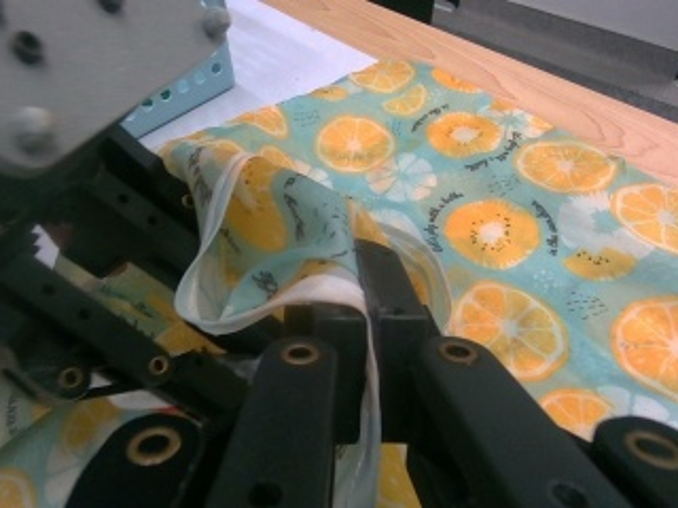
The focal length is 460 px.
Question: Depth estimate for the surface at (60, 320), please. Give it in inches. Reply in plain English.
Answer: 4.3 inches, roughly.

Question: How far from the camera would you say the surface at (617, 26) is? Give it in inches. Reply in plain English.
Answer: The camera is 55.2 inches from the surface at (617, 26).

Question: Let me know how far beyond the surface at (412, 439) the surface at (465, 170) sits along the viewing direction. Give it in inches. Reply in plain English.
Answer: 7.8 inches.

Question: How much distance separates the camera from the surface at (473, 479)? Give it in inches. Reply in plain English.
Answer: That's 2.2 inches.

Question: Guess how far the surface at (524, 206) is from the lens. Give it in inches. Reply in plain English.
Answer: 10.3 inches or so.

Question: How far off is the surface at (94, 352) from whoever took this picture? Give it in inches. Reply in plain English.
Answer: 4.5 inches, roughly.

Question: Can you measure the surface at (94, 352) to the surface at (524, 206)? Give it in inches. Reply in plain English.
Answer: 8.9 inches or so.

Question: What's the 3D distance the surface at (617, 26) to the surface at (412, 439)? Give it in inches. Reply in plain English.
Answer: Just about 66.9 inches.

